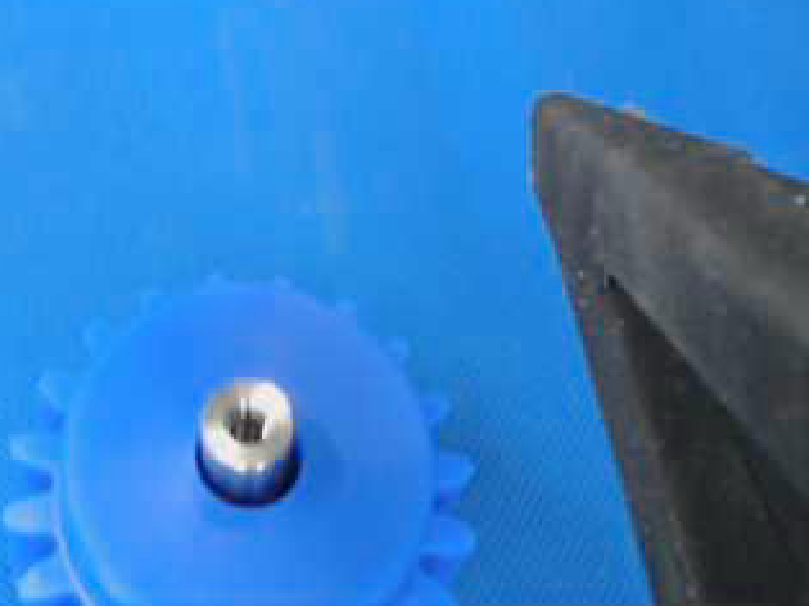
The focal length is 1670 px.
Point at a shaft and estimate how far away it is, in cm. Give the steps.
Location: (247, 435)
Edge pixels: (247, 378), (247, 507)
Apparent size = 507 - 378 = 129 px
Actual size ≈ 1.5 cm
Distance from the camera = focal length × actual size / apparent size = 1670 × 1.5 / 129 = 19.4 cm
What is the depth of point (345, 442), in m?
0.211
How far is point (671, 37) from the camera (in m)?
0.307
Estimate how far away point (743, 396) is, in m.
0.099
